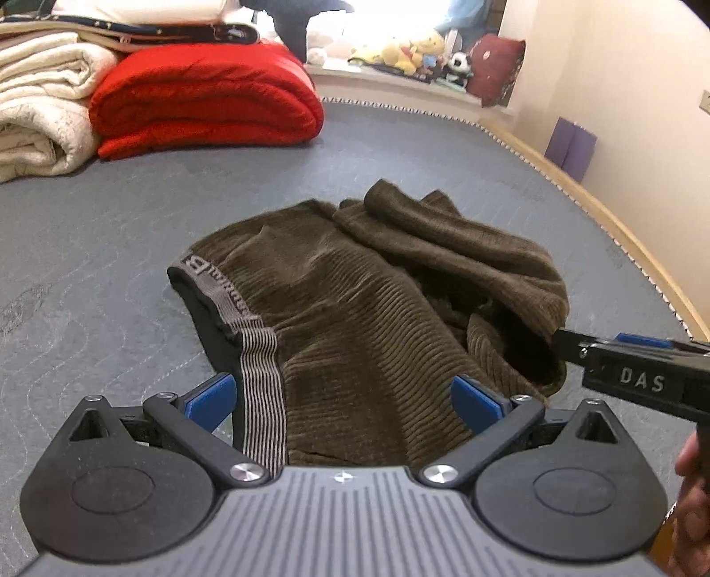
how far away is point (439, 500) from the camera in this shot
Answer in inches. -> about 2.1 in
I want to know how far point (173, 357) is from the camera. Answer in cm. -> about 30.4 cm
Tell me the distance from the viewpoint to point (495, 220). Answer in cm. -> about 62.9 cm
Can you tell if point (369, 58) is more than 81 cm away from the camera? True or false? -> true
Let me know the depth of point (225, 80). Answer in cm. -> about 57.6 cm
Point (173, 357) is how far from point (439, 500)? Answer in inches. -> about 12.6 in
